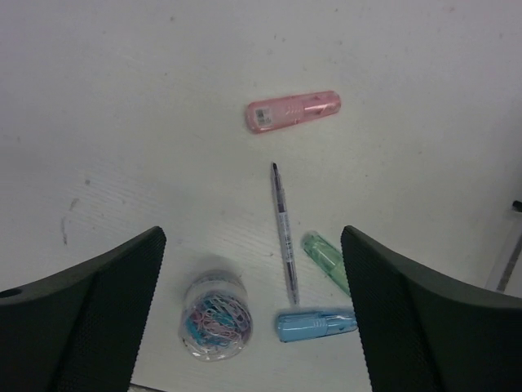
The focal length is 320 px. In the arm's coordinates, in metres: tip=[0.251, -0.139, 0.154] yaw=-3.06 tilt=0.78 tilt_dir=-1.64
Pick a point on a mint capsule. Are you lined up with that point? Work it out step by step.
Mint capsule: at (327, 262)
Where the gripper would land if lowered vertically: (231, 213)
Error right in the image: about 0.089 m
Error up in the image: about -0.046 m
Image right, in the arm's axes = (cos(yaw), sin(yaw)) = (cos(-3.06), sin(-3.06)) = (-0.997, -0.082)
Image up, in the arm's axes = (-sin(yaw), cos(yaw)) = (0.082, -0.997)
Move = error right * image right + error up * image up = 0.089 * (-0.997, -0.082) + (-0.046) * (0.082, -0.997) = (-0.093, 0.039) m
Target = tip + move = (0.251, -0.139) + (-0.093, 0.039) = (0.158, -0.100) m
Distance to move = sqrt((-0.093)^2 + 0.039^2) = 0.101 m
Lined up (within 0.02 m)? 0.101 >= 0.02, so no
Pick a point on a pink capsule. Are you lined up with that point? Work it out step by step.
Pink capsule: at (294, 112)
Where the gripper would land if lowered vertically: (231, 213)
Error right in the image: about 0.053 m
Error up in the image: about 0.090 m
Image right, in the arm's axes = (cos(yaw), sin(yaw)) = (cos(-3.06), sin(-3.06)) = (-0.997, -0.082)
Image up, in the arm's axes = (-sin(yaw), cos(yaw)) = (0.082, -0.997)
Move = error right * image right + error up * image up = 0.053 * (-0.997, -0.082) + 0.090 * (0.082, -0.997) = (-0.045, -0.094) m
Target = tip + move = (0.251, -0.139) + (-0.045, -0.094) = (0.206, -0.233) m
Distance to move = sqrt((-0.045)^2 + (-0.094)^2) = 0.104 m
Lined up (within 0.02 m)? 0.104 >= 0.02, so no
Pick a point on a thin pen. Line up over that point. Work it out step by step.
Thin pen: at (284, 230)
Where the gripper would land if lowered vertically: (231, 213)
Error right in the image: about 0.048 m
Error up in the image: about -0.016 m
Image right, in the arm's axes = (cos(yaw), sin(yaw)) = (cos(-3.06), sin(-3.06)) = (-0.997, -0.082)
Image up, in the arm's axes = (-sin(yaw), cos(yaw)) = (0.082, -0.997)
Move = error right * image right + error up * image up = 0.048 * (-0.997, -0.082) + (-0.016) * (0.082, -0.997) = (-0.049, 0.012) m
Target = tip + move = (0.251, -0.139) + (-0.049, 0.012) = (0.202, -0.127) m
Distance to move = sqrt((-0.049)^2 + 0.012^2) = 0.050 m
Lined up already (within 0.02 m)? 0.050 >= 0.02, so no
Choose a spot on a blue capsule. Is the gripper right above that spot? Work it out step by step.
Blue capsule: at (314, 323)
Where the gripper would land if lowered vertically: (231, 213)
Error right in the image: about 0.079 m
Error up in the image: about -0.107 m
Image right, in the arm's axes = (cos(yaw), sin(yaw)) = (cos(-3.06), sin(-3.06)) = (-0.997, -0.082)
Image up, in the arm's axes = (-sin(yaw), cos(yaw)) = (0.082, -0.997)
Move = error right * image right + error up * image up = 0.079 * (-0.997, -0.082) + (-0.107) * (0.082, -0.997) = (-0.088, 0.100) m
Target = tip + move = (0.251, -0.139) + (-0.088, 0.100) = (0.163, -0.039) m
Distance to move = sqrt((-0.088)^2 + 0.100^2) = 0.133 m
Lined up (within 0.02 m)? 0.133 >= 0.02, so no
